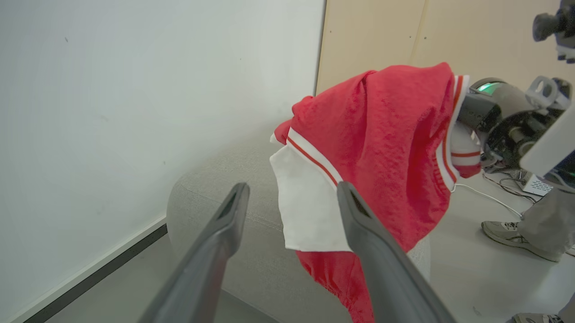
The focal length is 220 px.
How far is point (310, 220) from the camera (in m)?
0.24
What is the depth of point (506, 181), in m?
1.20
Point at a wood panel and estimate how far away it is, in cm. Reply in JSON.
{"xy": [373, 31], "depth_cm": 122.4}
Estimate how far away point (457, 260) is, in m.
0.76
